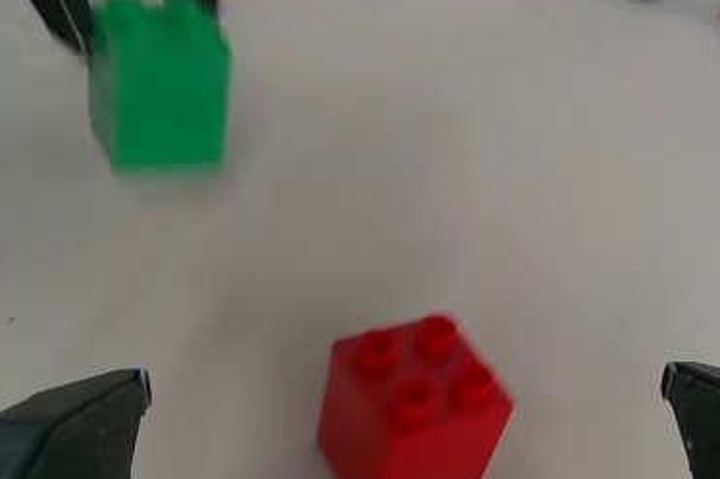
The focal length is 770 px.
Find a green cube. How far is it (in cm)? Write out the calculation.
Position in the image: (162, 62)
Opposite edges: (159, 4), (159, 168)
Size in the image = 168 - 4 = 164 px
True size ~ 4.8 cm
Distance from the camera = focal length * true size / size in the image = 770 * 4.8 / 164 = 22.5 cm
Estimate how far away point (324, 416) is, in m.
0.19
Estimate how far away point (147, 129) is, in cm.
22.9
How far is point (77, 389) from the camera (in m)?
0.09
